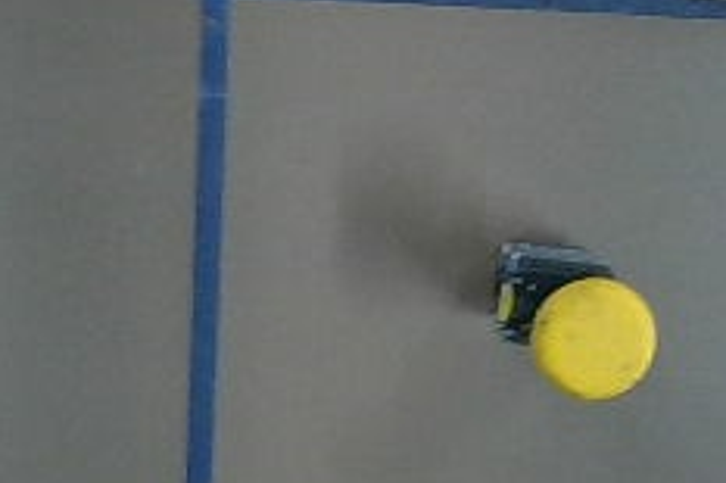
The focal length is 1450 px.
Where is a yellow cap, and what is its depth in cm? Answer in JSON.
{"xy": [596, 325], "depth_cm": 44.5}
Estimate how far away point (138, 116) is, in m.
0.50
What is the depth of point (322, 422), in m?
0.52
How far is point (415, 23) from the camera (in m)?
0.50
